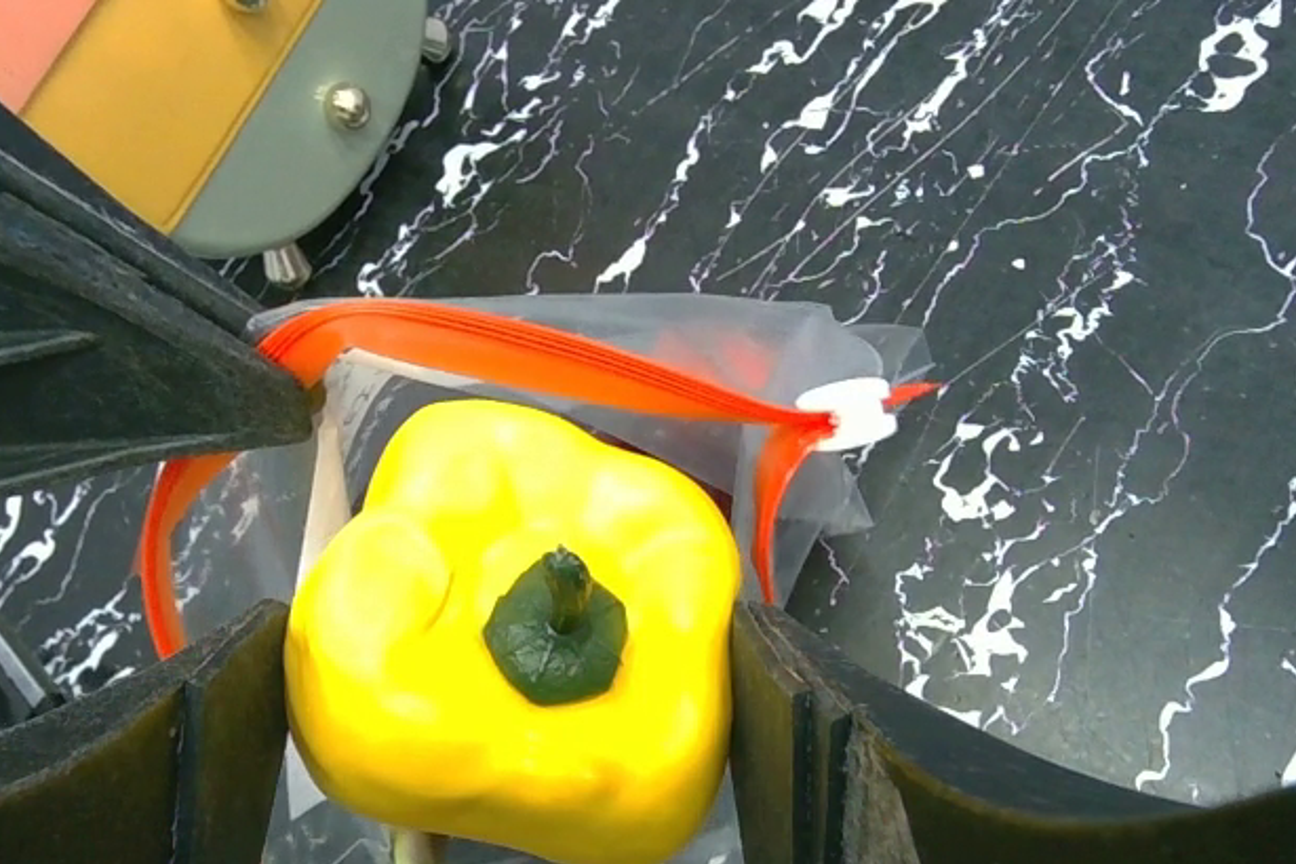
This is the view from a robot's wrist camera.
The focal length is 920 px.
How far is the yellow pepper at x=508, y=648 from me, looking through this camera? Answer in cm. 12.6 centimeters
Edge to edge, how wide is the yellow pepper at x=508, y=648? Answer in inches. 2.4 inches
